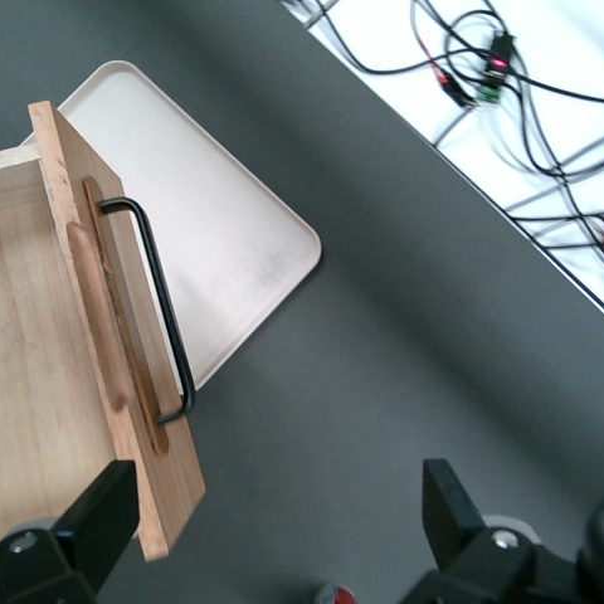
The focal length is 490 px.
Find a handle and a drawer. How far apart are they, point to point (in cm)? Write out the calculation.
Handle: at (116, 204), depth ≈ 33.9 cm
Drawer: at (35, 374), depth ≈ 37.7 cm
Gap across the image ≈ 14.8 cm
Depth gap = 37.7 − 33.9 = 3.8 cm
Distance = √(gap across the image² + depth gap²) = √(14.8² + 3.8²) = 15.3 cm
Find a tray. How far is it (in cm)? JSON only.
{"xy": [237, 251], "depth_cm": 61.2}
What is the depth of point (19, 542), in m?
0.10
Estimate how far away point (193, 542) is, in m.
0.58
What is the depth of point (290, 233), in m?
0.61
